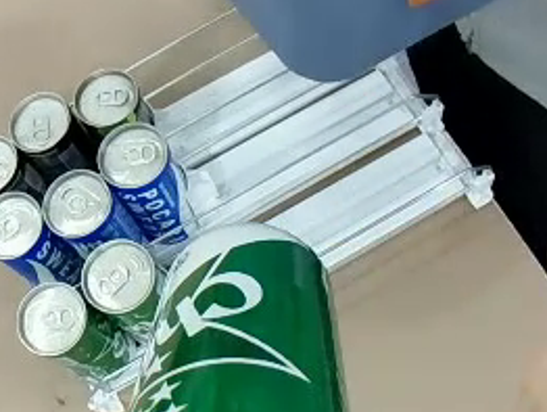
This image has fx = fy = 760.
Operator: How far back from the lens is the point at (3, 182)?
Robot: 547 millimetres.
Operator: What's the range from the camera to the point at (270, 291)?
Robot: 164 millimetres.
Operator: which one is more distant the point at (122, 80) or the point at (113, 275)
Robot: The point at (122, 80).
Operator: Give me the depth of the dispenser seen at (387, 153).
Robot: 655 millimetres.
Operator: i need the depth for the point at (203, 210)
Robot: 653 millimetres.
